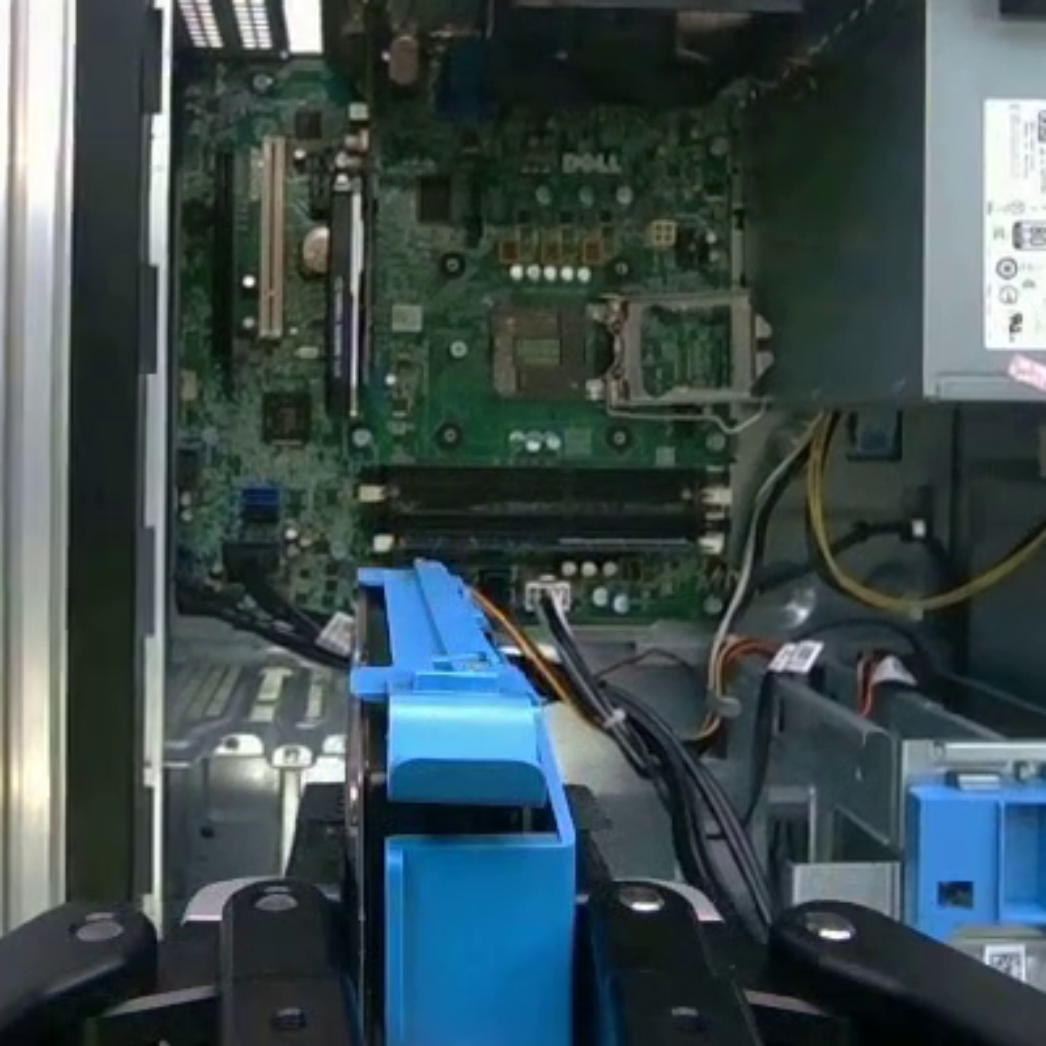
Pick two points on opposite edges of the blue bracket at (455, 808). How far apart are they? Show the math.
Physical size ~ 2.0 cm
Edge pixels: (398, 814), (562, 798)
Size in the image = sqrt((562 - 398)**2 + (814 - 798)**2) = 165 px
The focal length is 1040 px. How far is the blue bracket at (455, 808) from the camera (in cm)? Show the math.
Distance = focal length * physical size / size in the image = 1040 * 2.0 / 165 = 12.6 cm
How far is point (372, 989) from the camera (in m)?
0.122
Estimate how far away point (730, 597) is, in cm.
45.9
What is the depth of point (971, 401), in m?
0.323
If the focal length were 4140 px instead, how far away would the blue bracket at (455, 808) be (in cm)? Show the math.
Distance = focal length * physical size / size in the image = 4140 * 2.0 / 165 = 50.2 cm
